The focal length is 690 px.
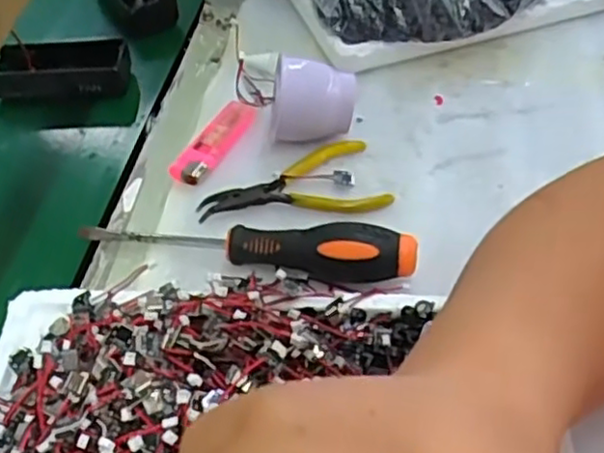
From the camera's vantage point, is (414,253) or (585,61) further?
(585,61)

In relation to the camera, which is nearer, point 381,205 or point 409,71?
point 381,205

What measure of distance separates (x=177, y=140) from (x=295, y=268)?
0.491ft

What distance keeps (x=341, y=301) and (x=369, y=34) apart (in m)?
0.233

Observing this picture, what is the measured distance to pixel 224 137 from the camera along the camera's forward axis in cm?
45.7

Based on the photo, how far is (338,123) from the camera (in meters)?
0.460

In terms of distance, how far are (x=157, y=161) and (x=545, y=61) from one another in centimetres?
29.5

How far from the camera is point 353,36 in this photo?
1.653ft

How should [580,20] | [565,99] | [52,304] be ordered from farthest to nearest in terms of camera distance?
[580,20] → [565,99] → [52,304]

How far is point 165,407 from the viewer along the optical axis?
0.916 feet

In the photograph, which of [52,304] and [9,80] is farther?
[9,80]

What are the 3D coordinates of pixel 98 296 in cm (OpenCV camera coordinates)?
(-10.7, 3.6, 35.2)

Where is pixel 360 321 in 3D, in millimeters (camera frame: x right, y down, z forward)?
(30, 49, 353)

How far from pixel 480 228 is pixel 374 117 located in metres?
0.112

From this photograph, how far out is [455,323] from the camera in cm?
23.8

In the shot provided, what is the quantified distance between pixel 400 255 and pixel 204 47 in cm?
26.6

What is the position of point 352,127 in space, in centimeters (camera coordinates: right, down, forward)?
(3.5, -6.9, 48.5)

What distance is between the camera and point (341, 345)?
1.106 ft

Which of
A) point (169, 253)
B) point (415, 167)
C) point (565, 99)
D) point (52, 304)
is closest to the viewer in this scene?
point (52, 304)

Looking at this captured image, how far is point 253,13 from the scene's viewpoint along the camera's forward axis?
0.571 metres

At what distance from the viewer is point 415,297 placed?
0.355 meters

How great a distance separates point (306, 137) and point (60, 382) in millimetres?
231

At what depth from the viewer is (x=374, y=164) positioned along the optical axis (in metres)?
0.452
